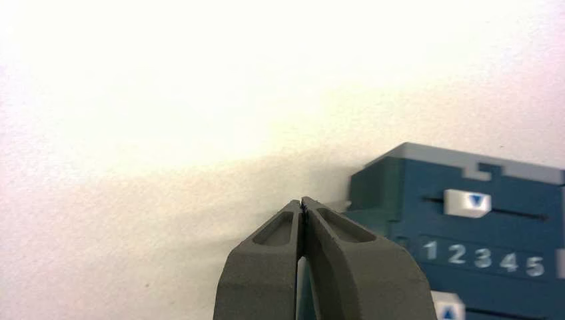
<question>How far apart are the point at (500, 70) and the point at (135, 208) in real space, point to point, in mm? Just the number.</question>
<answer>360</answer>
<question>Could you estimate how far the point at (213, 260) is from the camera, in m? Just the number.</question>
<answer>0.230</answer>
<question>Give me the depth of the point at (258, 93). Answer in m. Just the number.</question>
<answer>0.260</answer>
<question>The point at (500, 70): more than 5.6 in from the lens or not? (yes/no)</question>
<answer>Yes</answer>
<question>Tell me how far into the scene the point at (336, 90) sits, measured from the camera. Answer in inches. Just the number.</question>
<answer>10.4</answer>
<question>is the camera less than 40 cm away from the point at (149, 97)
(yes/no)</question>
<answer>Yes</answer>
